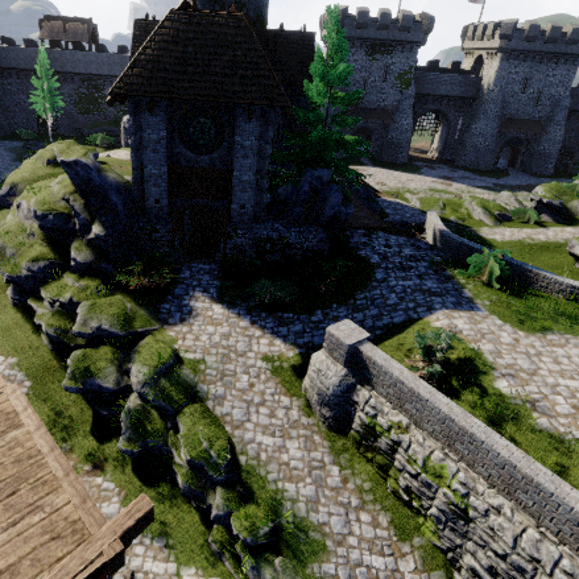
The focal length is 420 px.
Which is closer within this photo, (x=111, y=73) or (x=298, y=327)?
(x=298, y=327)

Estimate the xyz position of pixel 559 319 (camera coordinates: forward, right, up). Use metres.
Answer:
(15.87, 9.39, -0.94)

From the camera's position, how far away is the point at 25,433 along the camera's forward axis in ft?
23.9

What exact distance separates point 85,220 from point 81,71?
44.1 meters

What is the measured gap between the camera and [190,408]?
13641mm

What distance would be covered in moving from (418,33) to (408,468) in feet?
168

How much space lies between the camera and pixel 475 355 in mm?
13647

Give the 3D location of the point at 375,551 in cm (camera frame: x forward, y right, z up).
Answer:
(1193, 213, -665)

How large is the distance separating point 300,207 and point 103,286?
9100mm

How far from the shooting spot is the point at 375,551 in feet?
39.2

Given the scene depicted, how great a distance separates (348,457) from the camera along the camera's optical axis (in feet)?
44.4

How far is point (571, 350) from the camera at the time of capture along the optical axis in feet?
47.1

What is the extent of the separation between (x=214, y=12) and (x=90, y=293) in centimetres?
1241

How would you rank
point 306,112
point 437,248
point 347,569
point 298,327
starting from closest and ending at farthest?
point 347,569 → point 298,327 → point 306,112 → point 437,248

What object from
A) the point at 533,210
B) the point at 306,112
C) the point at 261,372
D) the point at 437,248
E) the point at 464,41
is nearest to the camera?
the point at 261,372

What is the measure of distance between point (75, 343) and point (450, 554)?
44.6ft

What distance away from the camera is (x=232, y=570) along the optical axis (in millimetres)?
11523

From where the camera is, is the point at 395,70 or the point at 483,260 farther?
the point at 395,70

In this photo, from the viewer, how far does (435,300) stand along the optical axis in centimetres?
1625

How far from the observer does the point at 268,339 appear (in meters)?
16.2

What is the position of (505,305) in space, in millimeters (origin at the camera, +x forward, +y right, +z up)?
(16369, 7843, -465)

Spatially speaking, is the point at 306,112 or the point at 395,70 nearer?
the point at 306,112

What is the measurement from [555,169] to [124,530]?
229 ft
